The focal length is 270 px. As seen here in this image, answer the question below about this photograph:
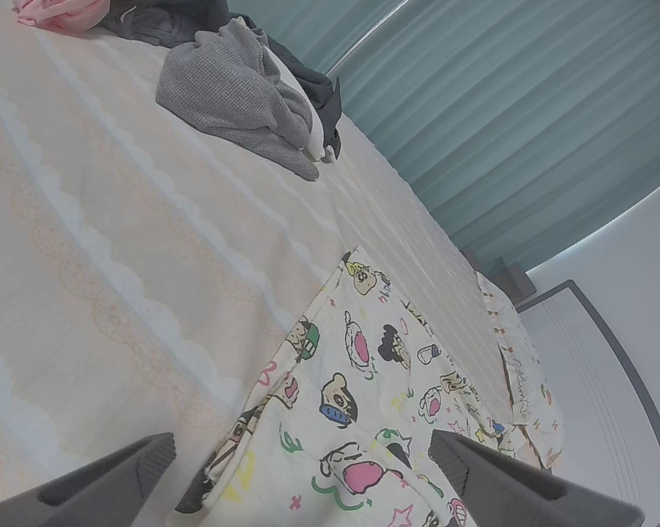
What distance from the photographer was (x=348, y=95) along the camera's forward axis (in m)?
1.33

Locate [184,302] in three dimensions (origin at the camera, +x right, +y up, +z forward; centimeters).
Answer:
(-8.2, -2.0, 13.9)

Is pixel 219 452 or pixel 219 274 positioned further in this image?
pixel 219 274

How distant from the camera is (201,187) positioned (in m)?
0.21

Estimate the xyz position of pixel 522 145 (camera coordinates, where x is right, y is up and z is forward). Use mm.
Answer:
(1031, 656, 1267)

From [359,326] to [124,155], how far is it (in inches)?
9.71

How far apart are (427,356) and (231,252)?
0.861 ft

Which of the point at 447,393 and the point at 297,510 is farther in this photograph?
the point at 447,393

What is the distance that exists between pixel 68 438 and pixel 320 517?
11.9 cm

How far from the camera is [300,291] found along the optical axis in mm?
224

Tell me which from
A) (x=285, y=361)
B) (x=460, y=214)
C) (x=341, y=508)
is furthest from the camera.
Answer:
(x=460, y=214)

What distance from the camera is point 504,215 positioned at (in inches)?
58.22

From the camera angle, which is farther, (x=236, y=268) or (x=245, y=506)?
(x=236, y=268)

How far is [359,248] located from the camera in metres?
0.34

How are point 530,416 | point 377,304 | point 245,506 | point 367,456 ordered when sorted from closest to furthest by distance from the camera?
point 245,506 → point 367,456 → point 377,304 → point 530,416

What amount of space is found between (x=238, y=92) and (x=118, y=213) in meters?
0.19

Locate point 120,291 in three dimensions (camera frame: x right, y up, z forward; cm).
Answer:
(-10.6, -1.1, 11.4)

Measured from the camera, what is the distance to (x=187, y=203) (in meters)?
0.19

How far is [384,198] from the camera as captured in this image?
26.56 inches

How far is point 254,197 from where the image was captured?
255 millimetres

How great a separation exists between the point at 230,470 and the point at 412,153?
157.4cm

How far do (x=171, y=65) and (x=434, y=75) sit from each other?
1.42 metres

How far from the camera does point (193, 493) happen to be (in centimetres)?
8.2
